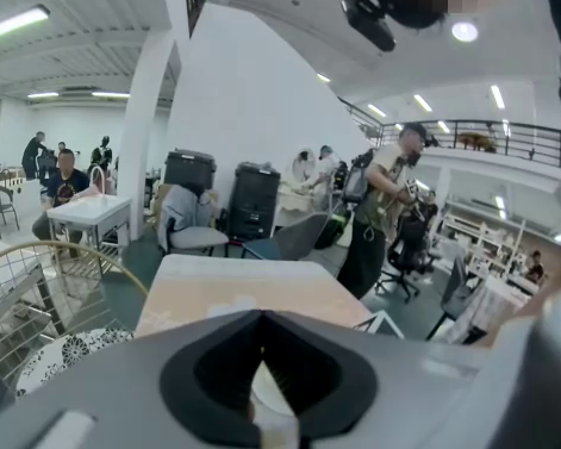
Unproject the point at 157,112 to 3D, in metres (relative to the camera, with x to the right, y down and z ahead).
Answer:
(-3.030, -2.874, 3.453)

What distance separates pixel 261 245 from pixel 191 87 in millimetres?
2421

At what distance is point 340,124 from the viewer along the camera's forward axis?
3086mm

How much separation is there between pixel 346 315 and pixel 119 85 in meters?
5.057

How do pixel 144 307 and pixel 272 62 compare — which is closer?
pixel 144 307

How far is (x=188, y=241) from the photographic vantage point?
111.1 cm

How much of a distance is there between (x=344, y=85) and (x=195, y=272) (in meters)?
8.775

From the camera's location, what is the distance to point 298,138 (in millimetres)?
2846

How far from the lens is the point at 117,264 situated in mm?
403

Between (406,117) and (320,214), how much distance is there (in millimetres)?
7859

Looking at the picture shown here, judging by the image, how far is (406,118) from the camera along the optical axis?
5.802 meters

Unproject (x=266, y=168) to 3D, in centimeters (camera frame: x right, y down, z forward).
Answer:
(-16.0, -65.6, 203.4)

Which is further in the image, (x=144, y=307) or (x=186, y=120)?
(x=186, y=120)

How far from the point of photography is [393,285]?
230.9 centimetres

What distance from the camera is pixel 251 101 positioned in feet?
7.691

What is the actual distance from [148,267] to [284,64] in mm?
3372

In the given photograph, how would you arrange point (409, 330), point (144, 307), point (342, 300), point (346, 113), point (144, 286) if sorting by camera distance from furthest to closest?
point (346, 113) > point (409, 330) > point (144, 286) > point (342, 300) > point (144, 307)

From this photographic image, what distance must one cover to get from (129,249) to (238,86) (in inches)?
102.73

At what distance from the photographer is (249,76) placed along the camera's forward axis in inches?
86.17

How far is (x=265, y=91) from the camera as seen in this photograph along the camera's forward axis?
7.730 ft

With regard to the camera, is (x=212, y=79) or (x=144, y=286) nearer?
(x=144, y=286)

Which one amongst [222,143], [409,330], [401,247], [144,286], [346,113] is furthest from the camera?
[346,113]

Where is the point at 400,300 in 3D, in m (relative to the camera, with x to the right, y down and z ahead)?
(1.520, 0.943, 1.974)
